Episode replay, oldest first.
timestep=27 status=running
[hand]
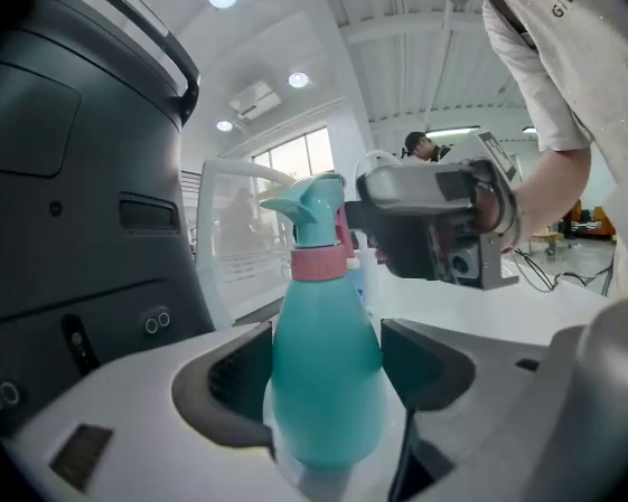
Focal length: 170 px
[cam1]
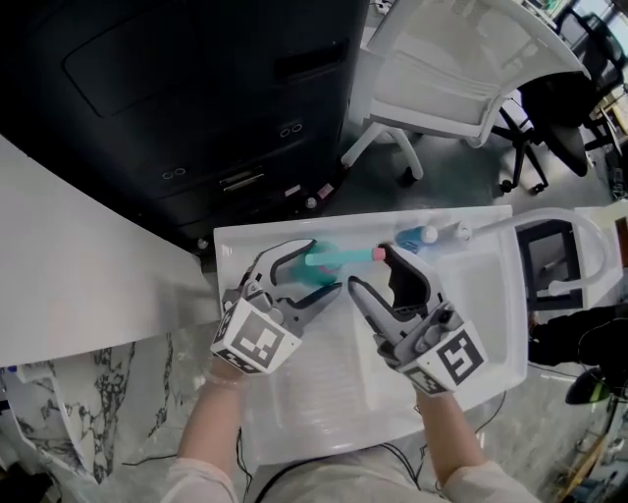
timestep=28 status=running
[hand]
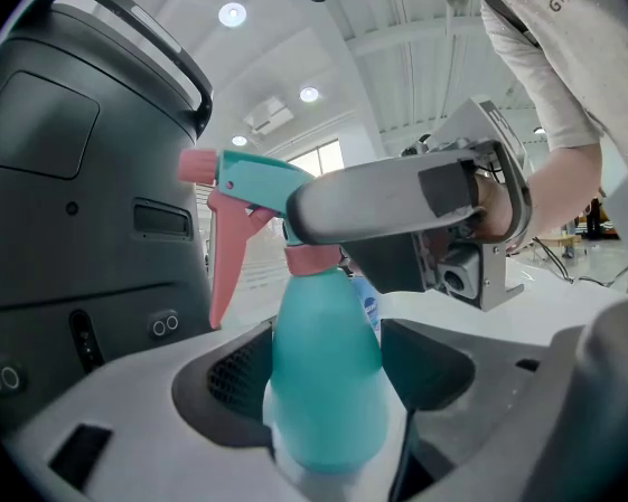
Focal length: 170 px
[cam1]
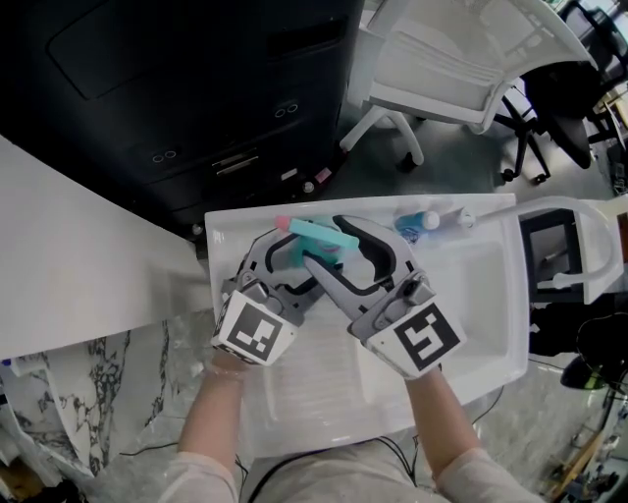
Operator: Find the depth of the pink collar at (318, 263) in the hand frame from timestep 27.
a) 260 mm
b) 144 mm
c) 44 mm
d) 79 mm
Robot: d) 79 mm
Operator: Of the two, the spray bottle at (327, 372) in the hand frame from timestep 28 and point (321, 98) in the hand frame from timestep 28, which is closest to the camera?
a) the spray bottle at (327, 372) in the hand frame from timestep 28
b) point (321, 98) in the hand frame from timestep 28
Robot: a) the spray bottle at (327, 372) in the hand frame from timestep 28
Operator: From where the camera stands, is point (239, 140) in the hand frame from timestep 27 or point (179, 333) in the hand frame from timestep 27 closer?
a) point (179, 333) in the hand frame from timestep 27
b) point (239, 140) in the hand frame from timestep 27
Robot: a) point (179, 333) in the hand frame from timestep 27
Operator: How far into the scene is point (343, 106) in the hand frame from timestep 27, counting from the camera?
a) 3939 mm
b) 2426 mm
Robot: a) 3939 mm
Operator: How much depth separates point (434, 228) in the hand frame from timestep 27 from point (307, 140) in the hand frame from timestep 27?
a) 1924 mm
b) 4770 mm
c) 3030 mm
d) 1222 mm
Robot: b) 4770 mm
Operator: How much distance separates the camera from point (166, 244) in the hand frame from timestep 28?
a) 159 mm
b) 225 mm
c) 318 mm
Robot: b) 225 mm
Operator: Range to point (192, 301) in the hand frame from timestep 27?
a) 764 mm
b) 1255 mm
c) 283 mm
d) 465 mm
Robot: c) 283 mm
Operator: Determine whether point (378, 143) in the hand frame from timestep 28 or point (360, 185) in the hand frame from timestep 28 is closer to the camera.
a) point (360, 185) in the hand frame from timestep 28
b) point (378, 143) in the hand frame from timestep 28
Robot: a) point (360, 185) in the hand frame from timestep 28
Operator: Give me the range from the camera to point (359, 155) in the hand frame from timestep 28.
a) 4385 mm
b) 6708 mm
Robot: a) 4385 mm
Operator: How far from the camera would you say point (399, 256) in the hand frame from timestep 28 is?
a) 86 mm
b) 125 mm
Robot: b) 125 mm
